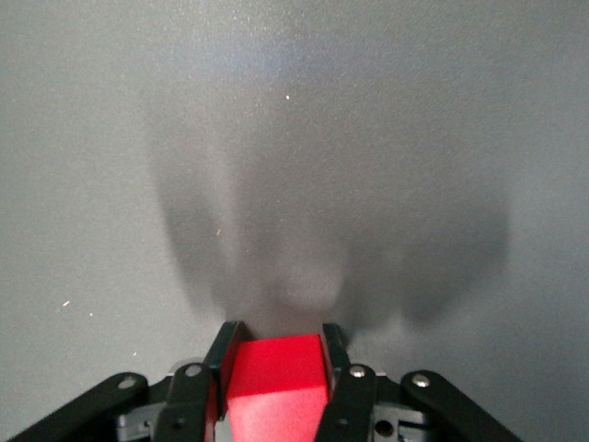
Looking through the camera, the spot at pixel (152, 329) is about 15.8 cm away.
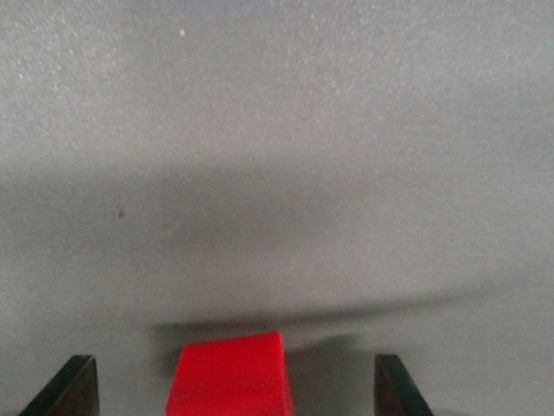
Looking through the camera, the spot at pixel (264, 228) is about 15.7 cm away.
